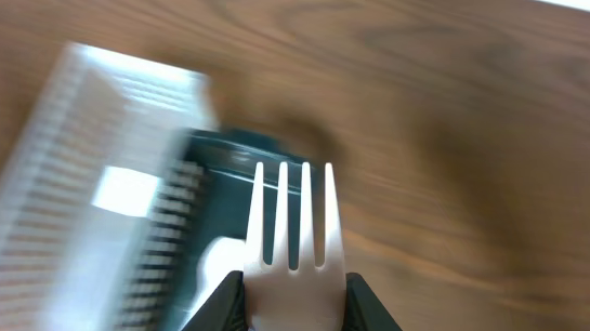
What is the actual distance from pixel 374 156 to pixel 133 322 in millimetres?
279

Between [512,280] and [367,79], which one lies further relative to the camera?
[367,79]

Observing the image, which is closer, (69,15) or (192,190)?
(192,190)

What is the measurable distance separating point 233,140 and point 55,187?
0.715 feet

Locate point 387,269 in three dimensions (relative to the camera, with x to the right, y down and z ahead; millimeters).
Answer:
(91, 103, 344)

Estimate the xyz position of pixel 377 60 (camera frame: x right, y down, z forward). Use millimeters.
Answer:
(93, -119, 400)

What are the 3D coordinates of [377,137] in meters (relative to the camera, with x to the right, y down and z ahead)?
(0.088, -0.029, 0.377)

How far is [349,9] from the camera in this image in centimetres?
41.7

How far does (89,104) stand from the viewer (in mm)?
401

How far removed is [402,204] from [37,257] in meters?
0.383

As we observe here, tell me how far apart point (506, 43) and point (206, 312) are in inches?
17.67

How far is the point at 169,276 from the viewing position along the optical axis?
337 mm

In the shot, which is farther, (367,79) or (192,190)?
(367,79)

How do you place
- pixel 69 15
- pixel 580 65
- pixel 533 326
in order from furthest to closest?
pixel 69 15, pixel 580 65, pixel 533 326

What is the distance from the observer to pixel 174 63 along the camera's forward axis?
0.410 m

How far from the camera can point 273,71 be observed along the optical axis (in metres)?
0.401

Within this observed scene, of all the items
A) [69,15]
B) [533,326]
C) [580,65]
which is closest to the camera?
[533,326]

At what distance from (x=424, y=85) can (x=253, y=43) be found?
0.200m

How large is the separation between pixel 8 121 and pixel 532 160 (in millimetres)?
581

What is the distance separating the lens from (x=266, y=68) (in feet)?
1.320

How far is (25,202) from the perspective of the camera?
1.229 feet

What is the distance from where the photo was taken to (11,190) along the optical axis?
14.90 inches

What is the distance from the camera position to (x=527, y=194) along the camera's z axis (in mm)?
357
